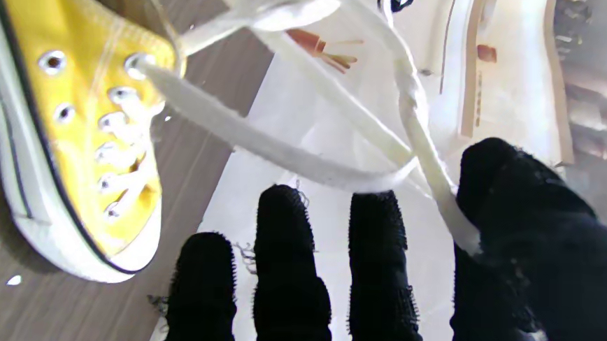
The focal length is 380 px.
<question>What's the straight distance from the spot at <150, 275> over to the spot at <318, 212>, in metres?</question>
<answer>0.221</answer>
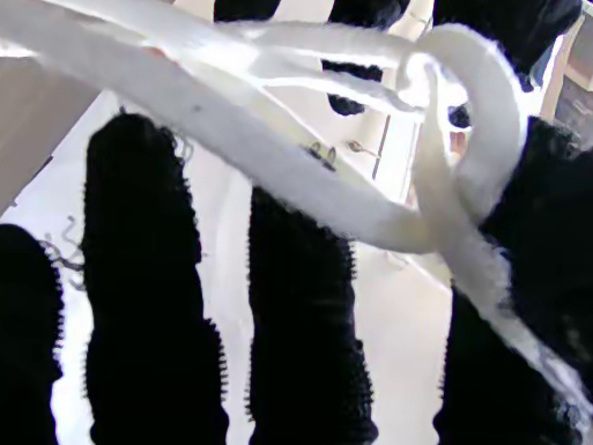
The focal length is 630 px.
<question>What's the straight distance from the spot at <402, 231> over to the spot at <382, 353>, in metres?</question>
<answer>0.505</answer>
